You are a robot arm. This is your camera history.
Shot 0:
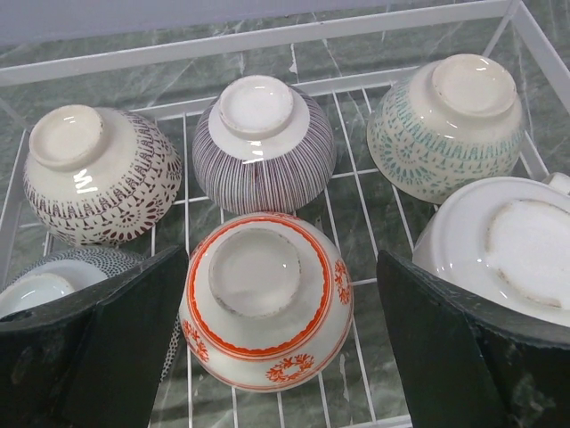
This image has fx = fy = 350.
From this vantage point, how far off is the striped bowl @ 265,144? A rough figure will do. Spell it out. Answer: twenty-two centimetres
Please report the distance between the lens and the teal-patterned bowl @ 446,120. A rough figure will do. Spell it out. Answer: twenty-two centimetres
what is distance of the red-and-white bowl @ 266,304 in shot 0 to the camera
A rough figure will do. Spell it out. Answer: seventeen centimetres
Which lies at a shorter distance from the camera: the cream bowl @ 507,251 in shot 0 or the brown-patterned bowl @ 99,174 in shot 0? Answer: the cream bowl
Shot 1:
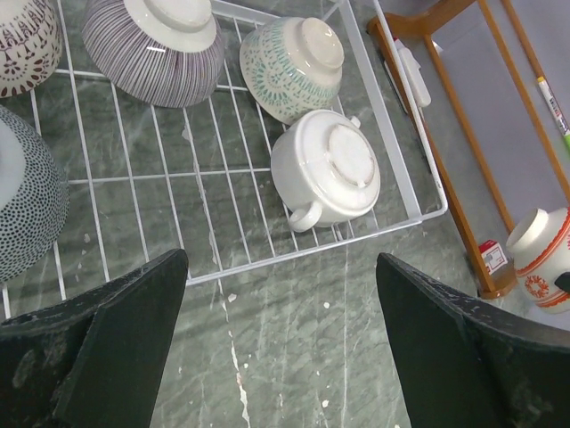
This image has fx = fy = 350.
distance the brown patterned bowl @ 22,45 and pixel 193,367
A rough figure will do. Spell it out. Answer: twenty-five centimetres
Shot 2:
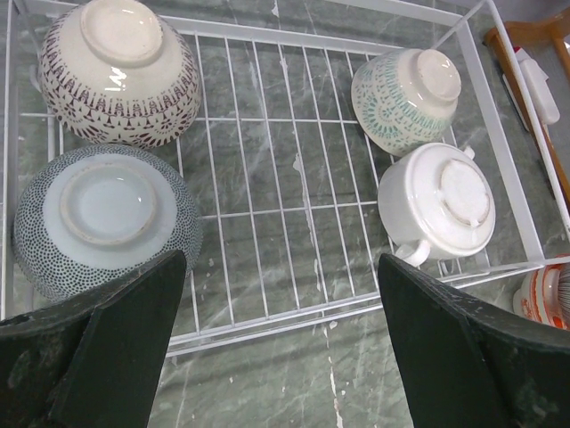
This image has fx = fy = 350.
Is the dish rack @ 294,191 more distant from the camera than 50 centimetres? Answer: nope
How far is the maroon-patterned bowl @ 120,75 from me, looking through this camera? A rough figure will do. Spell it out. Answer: twenty-two centimetres
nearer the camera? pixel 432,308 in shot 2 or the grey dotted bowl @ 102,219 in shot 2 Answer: pixel 432,308 in shot 2
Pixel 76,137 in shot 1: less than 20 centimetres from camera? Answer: nope
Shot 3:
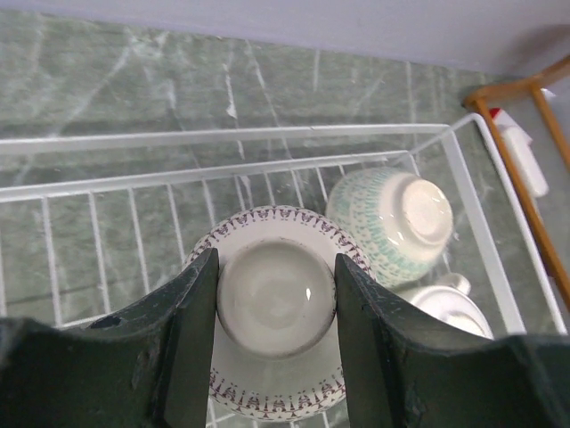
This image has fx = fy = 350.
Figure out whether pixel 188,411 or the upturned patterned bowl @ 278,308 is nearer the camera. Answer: pixel 188,411
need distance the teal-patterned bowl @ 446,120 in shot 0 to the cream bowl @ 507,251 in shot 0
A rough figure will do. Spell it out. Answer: nine centimetres
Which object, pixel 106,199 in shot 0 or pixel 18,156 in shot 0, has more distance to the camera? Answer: pixel 18,156 in shot 0
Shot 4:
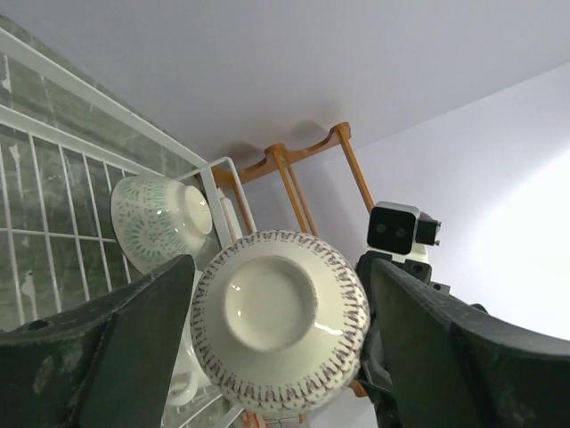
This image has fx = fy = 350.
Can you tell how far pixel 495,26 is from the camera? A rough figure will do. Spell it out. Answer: sixty centimetres
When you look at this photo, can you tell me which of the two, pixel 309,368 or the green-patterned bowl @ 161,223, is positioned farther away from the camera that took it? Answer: the green-patterned bowl @ 161,223
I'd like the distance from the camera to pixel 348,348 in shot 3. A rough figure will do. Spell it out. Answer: eleven centimetres
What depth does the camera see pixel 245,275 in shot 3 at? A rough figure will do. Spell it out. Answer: fourteen centimetres
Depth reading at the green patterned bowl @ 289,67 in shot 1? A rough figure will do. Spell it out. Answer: thirty-two centimetres
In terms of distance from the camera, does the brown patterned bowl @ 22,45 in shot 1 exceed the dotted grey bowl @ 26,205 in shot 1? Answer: yep
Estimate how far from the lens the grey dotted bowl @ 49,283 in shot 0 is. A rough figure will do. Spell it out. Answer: eighteen centimetres
